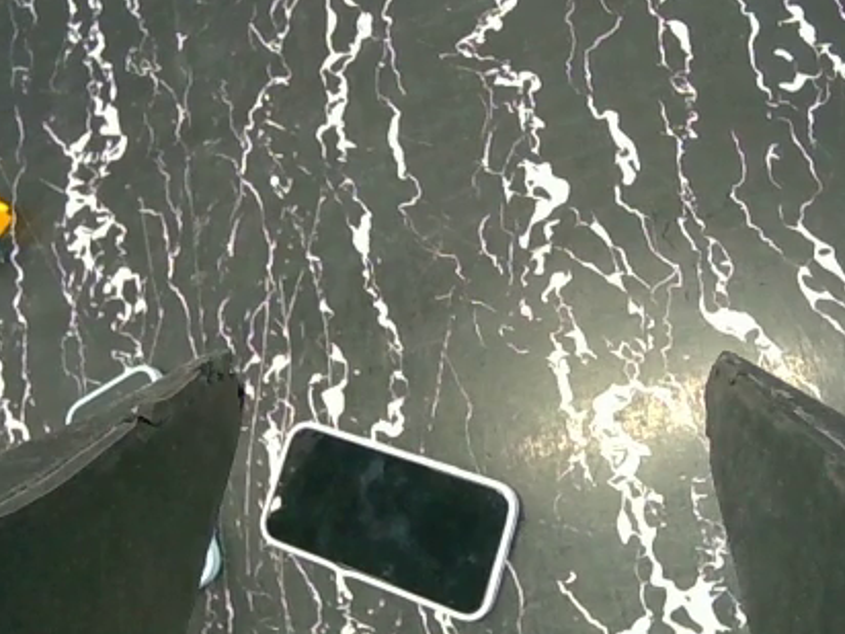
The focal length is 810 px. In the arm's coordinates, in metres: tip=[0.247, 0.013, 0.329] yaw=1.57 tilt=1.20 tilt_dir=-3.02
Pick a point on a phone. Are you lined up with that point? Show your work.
Phone: at (405, 524)
Spot straight below the gripper: (646, 479)
Error right in the picture ≈ -0.136 m
Error up in the picture ≈ -0.023 m
Picture right, in the arm's axes = (cos(yaw), sin(yaw)) = (cos(1.57), sin(1.57)) = (0.001, 1.000)
Picture up, in the arm's axes = (-sin(yaw), cos(yaw)) = (-1.000, 0.001)
Move = error right · picture right + error up · picture up = -0.136 · (0.001, 1.000) + (-0.023) · (-1.000, 0.001) = (0.023, -0.136) m
Target = tip + move = (0.247, 0.013) + (0.023, -0.136) = (0.270, -0.123) m
Distance to move = √(0.023² + (-0.136)²) = 0.138 m
Lined up (within 0.02 m)? 0.138 ≥ 0.02, so no
